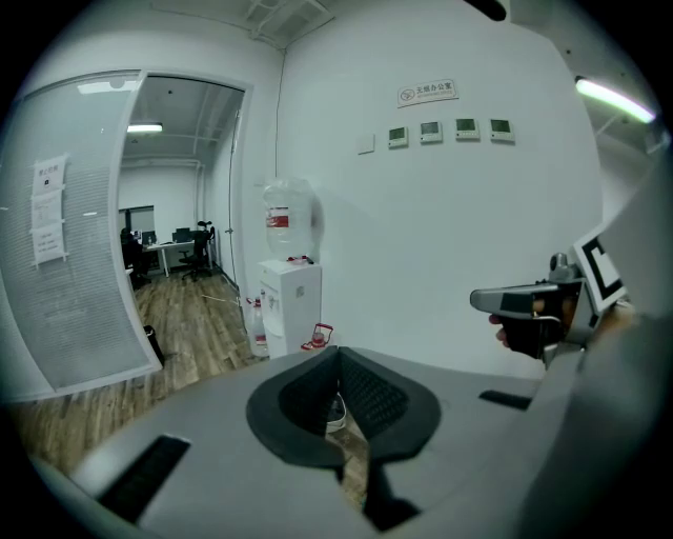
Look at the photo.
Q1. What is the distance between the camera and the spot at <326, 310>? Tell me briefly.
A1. From the viewpoint of this photo, the spot at <326, 310> is 99.4 cm away.

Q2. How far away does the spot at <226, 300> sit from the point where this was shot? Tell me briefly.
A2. The distance from the camera to the spot at <226, 300> is 211.7 cm.

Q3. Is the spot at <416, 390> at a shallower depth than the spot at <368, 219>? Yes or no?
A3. yes

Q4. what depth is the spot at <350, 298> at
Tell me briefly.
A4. The range from the camera to the spot at <350, 298> is 84.8 cm.

